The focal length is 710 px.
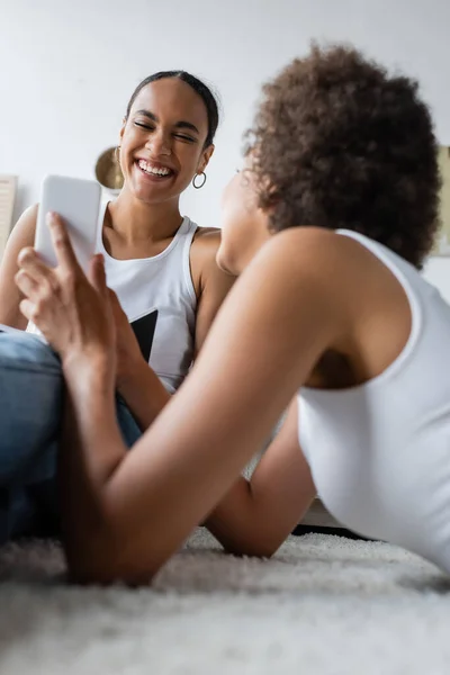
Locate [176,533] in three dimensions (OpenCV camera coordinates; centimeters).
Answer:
(-4, 16, 56)

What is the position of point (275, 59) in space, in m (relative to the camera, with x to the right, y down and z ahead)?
(0.21, -1.18, 3.03)

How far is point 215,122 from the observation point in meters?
1.58

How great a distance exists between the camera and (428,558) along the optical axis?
711mm

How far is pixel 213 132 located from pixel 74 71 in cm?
177

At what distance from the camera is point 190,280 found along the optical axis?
53.1 inches

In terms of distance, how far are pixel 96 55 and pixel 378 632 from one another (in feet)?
10.0

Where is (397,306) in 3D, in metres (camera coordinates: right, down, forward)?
(0.15, -0.03, 0.60)

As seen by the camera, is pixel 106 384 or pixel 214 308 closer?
pixel 106 384

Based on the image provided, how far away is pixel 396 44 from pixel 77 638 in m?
3.02

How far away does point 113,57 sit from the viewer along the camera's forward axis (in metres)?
3.08

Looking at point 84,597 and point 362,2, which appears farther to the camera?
point 362,2

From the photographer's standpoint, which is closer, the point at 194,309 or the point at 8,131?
the point at 194,309

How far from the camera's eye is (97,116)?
308 cm

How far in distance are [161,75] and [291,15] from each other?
5.95 ft

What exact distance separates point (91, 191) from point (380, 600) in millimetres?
480

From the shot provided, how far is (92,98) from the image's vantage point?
121 inches

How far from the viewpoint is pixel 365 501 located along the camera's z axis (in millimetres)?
665

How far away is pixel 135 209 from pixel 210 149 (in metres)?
0.29

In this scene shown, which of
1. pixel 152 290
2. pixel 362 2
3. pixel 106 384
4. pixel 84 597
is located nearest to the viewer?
pixel 84 597

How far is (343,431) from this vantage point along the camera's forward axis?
65 cm

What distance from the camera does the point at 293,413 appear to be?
0.94 m

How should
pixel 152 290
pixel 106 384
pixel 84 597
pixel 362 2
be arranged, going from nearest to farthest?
pixel 84 597, pixel 106 384, pixel 152 290, pixel 362 2
